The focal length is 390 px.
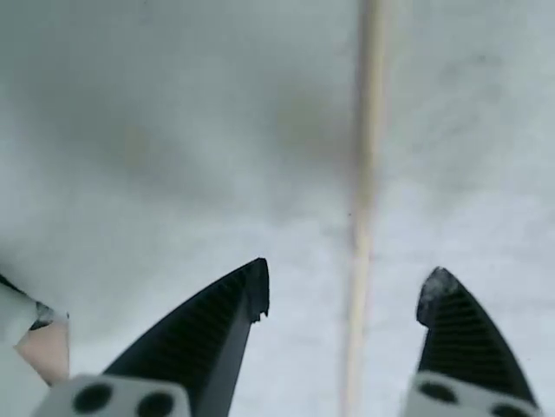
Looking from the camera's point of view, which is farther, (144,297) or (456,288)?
(144,297)

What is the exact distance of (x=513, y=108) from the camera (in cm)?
14.3

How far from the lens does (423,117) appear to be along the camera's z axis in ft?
0.46

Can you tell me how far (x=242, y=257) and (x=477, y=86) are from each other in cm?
10.8

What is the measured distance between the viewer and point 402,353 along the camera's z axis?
0.19m

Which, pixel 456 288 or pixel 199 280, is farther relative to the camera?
pixel 199 280

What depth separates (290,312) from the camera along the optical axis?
16.9 centimetres

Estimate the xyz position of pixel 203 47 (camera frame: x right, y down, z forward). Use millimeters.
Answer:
(-26, -51, 124)

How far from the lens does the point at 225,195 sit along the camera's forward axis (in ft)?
0.47

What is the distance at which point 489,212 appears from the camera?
158mm

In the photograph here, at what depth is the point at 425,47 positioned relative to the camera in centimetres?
13.2

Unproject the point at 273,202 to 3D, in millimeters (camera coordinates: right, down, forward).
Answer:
(-5, -2, 147)

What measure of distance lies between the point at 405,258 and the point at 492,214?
0.04m

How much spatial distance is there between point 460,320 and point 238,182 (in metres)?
0.08

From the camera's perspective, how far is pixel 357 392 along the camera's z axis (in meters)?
0.19

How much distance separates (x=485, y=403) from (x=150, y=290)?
0.12 m

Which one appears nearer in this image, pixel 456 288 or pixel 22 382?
pixel 456 288

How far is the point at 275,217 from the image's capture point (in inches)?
5.86

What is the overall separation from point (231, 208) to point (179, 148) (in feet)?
0.09

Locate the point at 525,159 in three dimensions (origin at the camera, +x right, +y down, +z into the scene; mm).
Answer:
(91, -19, 150)

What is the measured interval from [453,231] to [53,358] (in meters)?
0.18
